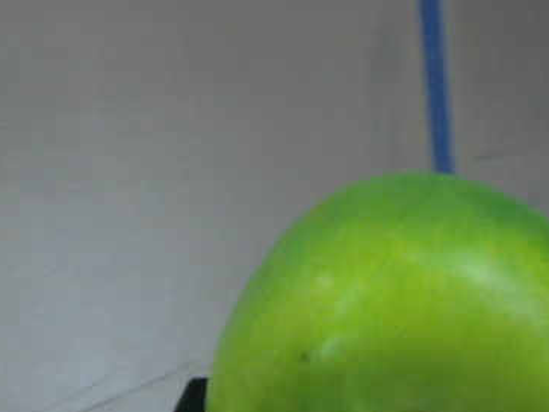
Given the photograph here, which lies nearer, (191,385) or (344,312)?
(344,312)

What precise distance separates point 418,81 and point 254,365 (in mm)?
202

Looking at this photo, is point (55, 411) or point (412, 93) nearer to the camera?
point (412, 93)

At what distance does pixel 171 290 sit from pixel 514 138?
170 millimetres

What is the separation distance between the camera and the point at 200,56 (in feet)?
1.01

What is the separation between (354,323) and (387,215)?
0.02m

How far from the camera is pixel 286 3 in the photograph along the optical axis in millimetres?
300

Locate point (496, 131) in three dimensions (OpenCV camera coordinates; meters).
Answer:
(0.099, -0.033, 0.306)

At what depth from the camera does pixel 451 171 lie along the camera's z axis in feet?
1.02

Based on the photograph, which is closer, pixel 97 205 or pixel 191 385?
pixel 191 385

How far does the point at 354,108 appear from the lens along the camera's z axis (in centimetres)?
30.8

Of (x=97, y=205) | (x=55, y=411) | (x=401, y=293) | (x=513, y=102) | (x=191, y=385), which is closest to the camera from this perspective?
(x=401, y=293)

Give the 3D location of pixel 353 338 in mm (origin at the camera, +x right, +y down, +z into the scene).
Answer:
(14, 23, 126)

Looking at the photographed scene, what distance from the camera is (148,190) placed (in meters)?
0.32

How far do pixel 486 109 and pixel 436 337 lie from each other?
0.20 meters

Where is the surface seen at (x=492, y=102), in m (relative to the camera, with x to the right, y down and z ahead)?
(0.097, -0.046, 0.303)

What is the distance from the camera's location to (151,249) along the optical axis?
329mm

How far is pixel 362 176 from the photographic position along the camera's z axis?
31.5 cm

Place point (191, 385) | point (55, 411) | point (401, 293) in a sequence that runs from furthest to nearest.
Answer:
point (55, 411), point (191, 385), point (401, 293)

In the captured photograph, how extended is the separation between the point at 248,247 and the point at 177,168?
48mm

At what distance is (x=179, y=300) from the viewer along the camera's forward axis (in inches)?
13.13

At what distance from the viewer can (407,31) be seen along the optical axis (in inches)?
11.77

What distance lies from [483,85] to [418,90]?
2.9 cm
